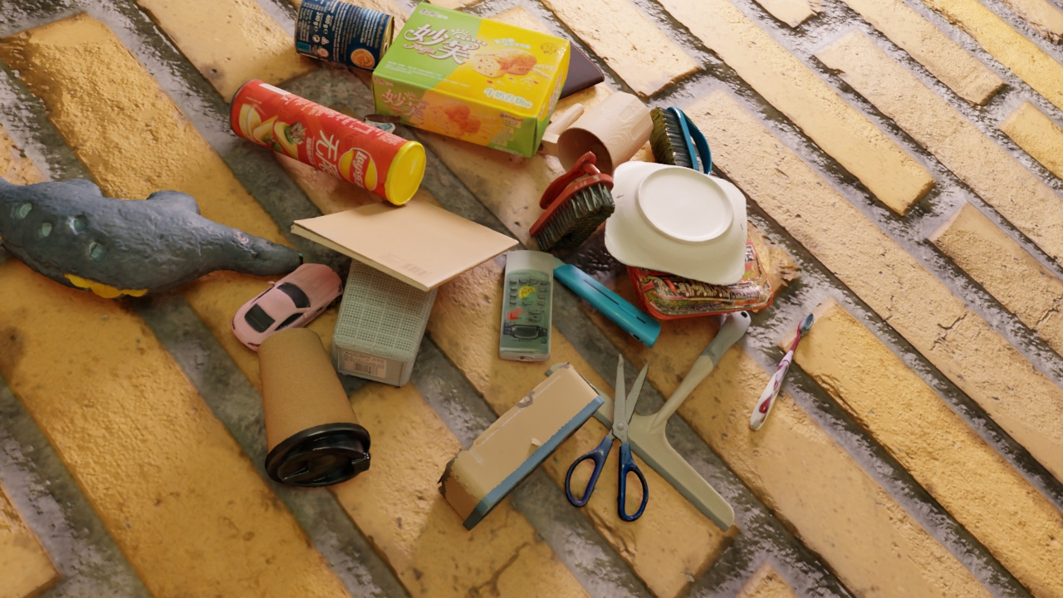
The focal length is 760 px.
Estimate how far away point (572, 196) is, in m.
0.824
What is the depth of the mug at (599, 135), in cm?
97.4
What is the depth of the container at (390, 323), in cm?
76.2
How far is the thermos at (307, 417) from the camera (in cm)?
70.1
